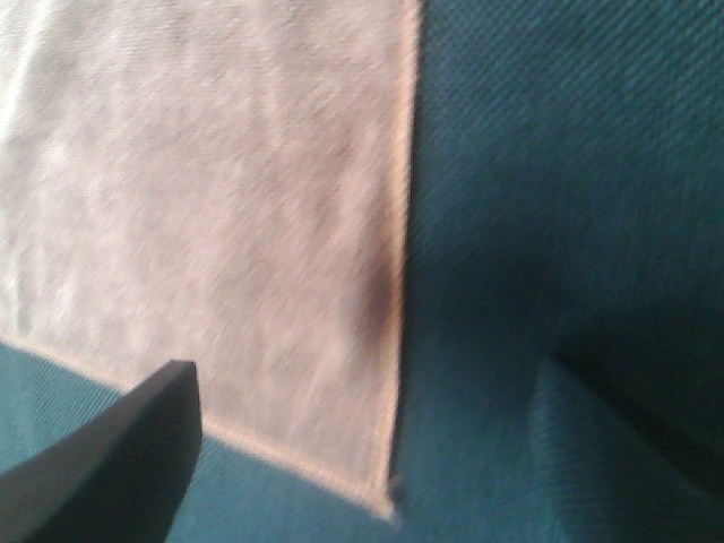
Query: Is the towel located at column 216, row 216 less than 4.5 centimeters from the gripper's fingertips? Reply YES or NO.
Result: NO
